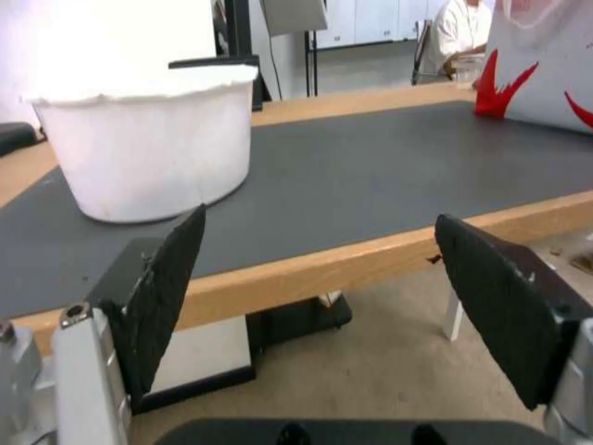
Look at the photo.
Give me the range from the camera to the spot at pixel (465, 403). (in metres)
=> 1.019
Give me the range from the camera to the spot at pixel (252, 190). (in metres)
=> 0.356
Give me the range from the camera to the spot at pixel (87, 394). (in metres)
=> 0.062
Give me the range from the camera to the spot at pixel (159, 401). (in metres)
=> 1.064
Give me the range from the camera to the spot at pixel (340, 241). (in metres)
=> 0.268
Give me the range from the camera to the spot at pixel (12, 348). (in metres)
=> 0.073
Please tell me the depth of the spot at pixel (426, 372) as seen from the camera. (in metres)
=> 1.112
